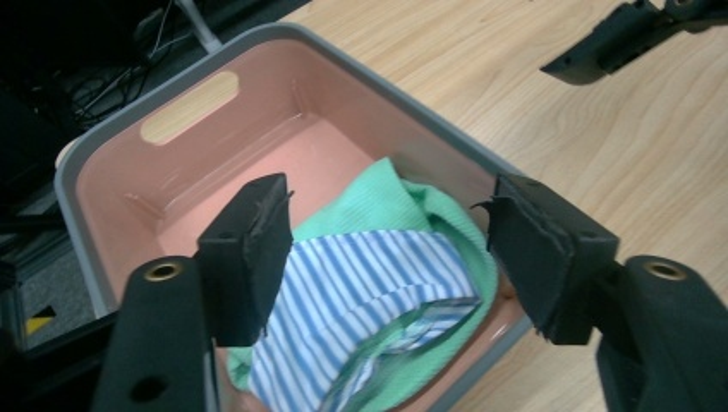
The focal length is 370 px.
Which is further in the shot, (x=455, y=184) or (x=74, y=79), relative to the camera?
(x=74, y=79)

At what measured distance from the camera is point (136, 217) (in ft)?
0.936

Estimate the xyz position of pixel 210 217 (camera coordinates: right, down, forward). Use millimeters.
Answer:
(-123, 10, 301)

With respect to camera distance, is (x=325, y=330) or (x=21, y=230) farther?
(x=21, y=230)

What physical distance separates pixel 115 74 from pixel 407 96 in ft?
5.962

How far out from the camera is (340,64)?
0.248 metres

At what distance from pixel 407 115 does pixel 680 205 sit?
0.629ft

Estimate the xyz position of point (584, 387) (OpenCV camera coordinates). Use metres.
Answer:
(0.122, 0.100, 0.201)

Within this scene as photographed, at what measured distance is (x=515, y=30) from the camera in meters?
0.357

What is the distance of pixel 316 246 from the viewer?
0.239 metres

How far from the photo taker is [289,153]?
321 mm

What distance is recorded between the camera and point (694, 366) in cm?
4.9

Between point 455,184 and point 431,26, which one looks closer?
point 455,184

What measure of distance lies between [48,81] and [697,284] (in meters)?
2.016

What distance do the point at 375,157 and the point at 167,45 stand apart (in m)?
1.724

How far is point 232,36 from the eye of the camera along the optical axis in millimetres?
1622

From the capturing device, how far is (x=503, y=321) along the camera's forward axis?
219 millimetres

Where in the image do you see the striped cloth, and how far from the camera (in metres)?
[361,301], 0.217 metres
